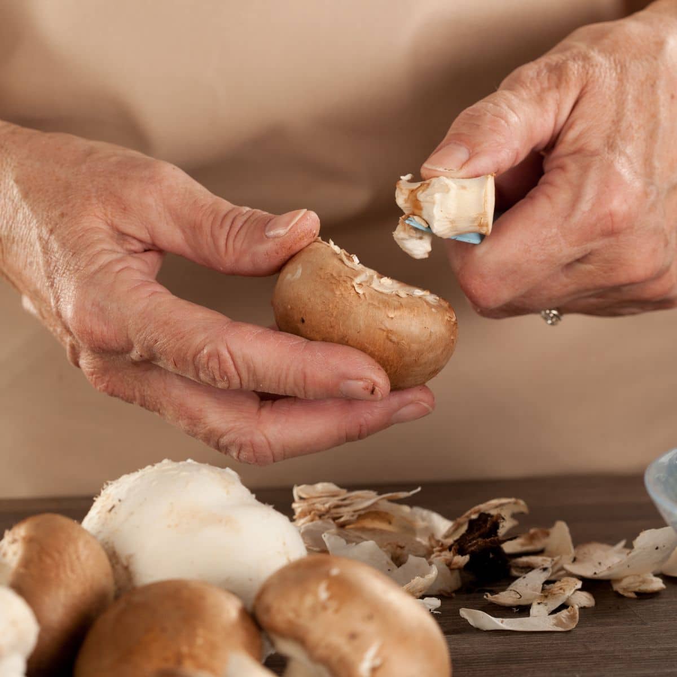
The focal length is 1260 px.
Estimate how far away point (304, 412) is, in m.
0.45
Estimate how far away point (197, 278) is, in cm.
58.1
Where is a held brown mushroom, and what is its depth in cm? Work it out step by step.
Position in the image: (365, 312)
Edge pixels: (280, 273), (450, 353)
Size in the image = √((450 − 280)² + (353 − 273)²) = 188 px
True size ≈ 6.2 cm
Depth = focal length × true size / size in the image = 1260 × 6.2 / 188 = 41.6 cm
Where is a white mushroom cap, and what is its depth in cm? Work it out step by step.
Position in the image: (190, 529)
Edge pixels: (88, 513), (304, 548)
Size in the image = √((304 − 88)² + (548 − 513)²) = 219 px
True size ≈ 5.9 cm
Depth = focal length × true size / size in the image = 1260 × 5.9 / 219 = 33.9 cm
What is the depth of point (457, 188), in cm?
43.6
